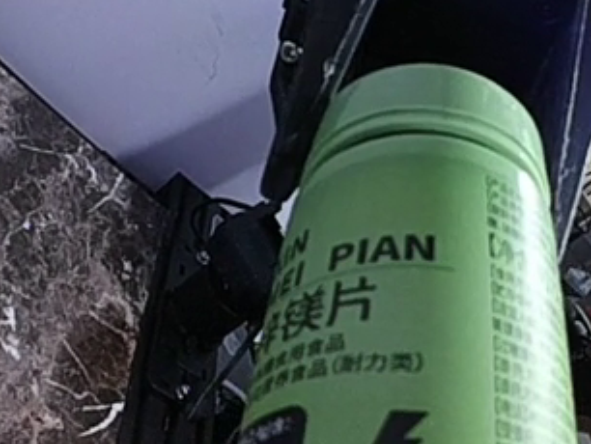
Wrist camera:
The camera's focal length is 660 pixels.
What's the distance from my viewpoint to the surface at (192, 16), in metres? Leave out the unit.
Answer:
0.668
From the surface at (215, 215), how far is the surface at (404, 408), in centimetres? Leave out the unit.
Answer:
71.8
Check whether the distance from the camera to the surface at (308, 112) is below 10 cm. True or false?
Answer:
False
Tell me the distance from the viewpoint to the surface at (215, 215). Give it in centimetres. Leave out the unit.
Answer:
78.2
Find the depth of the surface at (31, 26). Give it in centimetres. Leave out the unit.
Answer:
66.8
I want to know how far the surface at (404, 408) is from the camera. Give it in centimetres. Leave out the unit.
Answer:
7.3
